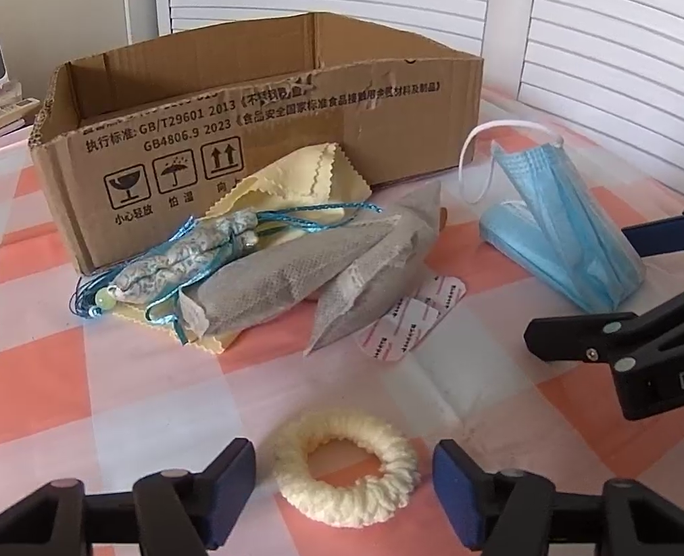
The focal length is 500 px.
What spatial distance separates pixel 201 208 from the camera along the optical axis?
24.9 cm

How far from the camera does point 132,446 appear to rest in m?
0.164

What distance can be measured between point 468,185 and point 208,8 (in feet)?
2.488

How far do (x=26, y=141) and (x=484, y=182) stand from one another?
1.332 ft

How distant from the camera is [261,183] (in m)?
0.237

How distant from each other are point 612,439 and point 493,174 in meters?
0.211

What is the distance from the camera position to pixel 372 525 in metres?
0.140

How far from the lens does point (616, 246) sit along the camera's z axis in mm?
221

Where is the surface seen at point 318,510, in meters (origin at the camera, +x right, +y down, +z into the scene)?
(-0.007, 0.068, 0.137)

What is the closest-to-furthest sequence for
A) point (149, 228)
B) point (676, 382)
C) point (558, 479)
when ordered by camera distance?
point (676, 382), point (558, 479), point (149, 228)

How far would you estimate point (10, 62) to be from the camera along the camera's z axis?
29.58 inches

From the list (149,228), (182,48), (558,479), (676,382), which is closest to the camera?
(676,382)

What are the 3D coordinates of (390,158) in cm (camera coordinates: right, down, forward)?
(2.8, -7.0, 28.9)

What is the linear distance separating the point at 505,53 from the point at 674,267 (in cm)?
34.1

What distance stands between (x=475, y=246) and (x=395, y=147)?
75 mm

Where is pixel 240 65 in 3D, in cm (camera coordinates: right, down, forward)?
(-9.7, -20.5, 45.0)

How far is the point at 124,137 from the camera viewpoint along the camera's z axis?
0.208m

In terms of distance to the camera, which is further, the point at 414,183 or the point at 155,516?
the point at 414,183

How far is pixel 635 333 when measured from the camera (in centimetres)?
14.9

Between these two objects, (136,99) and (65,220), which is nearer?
(65,220)

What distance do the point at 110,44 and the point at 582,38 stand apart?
0.903m

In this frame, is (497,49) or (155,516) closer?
(155,516)

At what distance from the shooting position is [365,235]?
0.194m
